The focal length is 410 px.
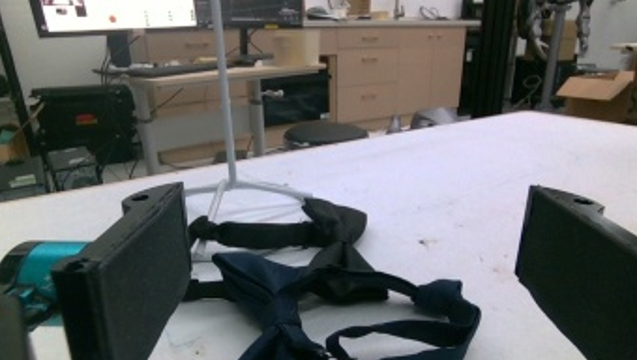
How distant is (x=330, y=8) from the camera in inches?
120.65

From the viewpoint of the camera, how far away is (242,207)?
33.7 centimetres

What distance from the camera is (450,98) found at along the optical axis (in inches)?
138.97

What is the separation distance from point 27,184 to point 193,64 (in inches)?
27.83

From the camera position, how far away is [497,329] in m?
0.195

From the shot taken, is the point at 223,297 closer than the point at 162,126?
Yes

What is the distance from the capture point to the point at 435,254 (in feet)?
0.859

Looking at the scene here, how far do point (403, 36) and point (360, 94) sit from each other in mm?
555

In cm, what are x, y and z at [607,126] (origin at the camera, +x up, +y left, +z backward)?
(7.7, -41.8, -59.0)

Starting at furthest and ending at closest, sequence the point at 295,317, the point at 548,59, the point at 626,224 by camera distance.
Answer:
1. the point at 548,59
2. the point at 626,224
3. the point at 295,317

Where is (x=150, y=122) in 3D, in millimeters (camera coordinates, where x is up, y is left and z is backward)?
(240, 708, -1704)

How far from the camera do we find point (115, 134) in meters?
2.522

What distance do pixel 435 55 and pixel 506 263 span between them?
3339 millimetres

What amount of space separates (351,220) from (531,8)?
373.7cm

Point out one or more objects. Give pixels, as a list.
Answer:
- navy bow tie (291,355)
- black bow tie (310,233)

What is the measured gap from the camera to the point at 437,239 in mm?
282

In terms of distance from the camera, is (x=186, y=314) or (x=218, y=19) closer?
(x=186, y=314)

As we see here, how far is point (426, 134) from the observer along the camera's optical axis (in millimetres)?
566
